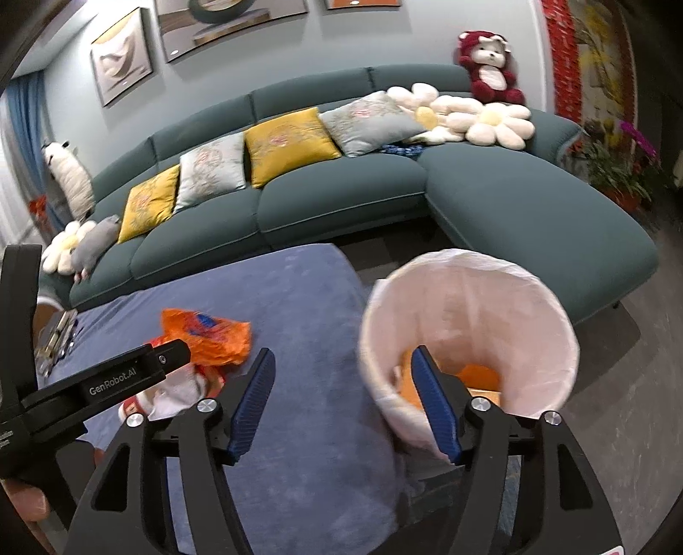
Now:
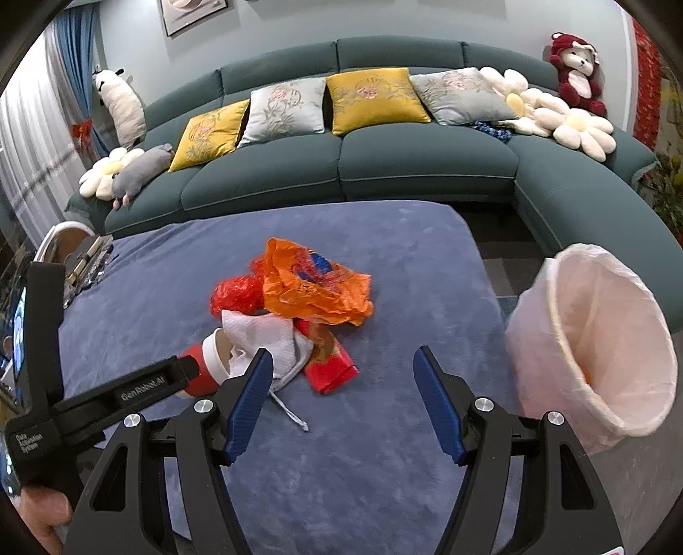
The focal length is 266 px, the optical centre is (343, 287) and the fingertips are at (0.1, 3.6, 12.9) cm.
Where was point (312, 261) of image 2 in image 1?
[199, 320]
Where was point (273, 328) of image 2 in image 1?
[180, 373]
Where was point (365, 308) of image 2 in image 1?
[240, 350]
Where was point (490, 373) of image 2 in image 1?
[343, 390]
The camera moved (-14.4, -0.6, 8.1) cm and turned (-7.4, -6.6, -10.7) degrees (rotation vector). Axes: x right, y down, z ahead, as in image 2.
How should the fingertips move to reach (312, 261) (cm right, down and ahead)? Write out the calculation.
Match in image 1: (199, 320)
Lens distortion: too large to triangulate
Depth by eye ≈ 30.3 cm
Right of the camera = (x - centre x) · depth / focal length = (312 - 343) · 30.3 / 266 = -3.5 cm
Down from the camera = (y - centre y) · depth / focal length = (261 - 287) · 30.3 / 266 = -3.0 cm
From the fingertips = (right, down, depth) - fingertips = (-3.5, -3.0, 30.3) - (0.1, 3.6, 12.9) = (-3.6, -6.6, 17.4) cm
Between the fingers? no
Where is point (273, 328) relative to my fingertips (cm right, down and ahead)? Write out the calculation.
Match in image 1: (180, 373)
Lens distortion: too large to triangulate
Depth by eye ≈ 28.7 cm
Right of the camera ≈ -7.8 cm
Down from the camera ≈ 4.6 cm
From the fingertips = (right, down, depth) - fingertips = (-7.8, 4.6, 28.7) - (0.1, 3.6, 12.9) = (-7.9, 1.0, 15.8) cm
Between the fingers? no
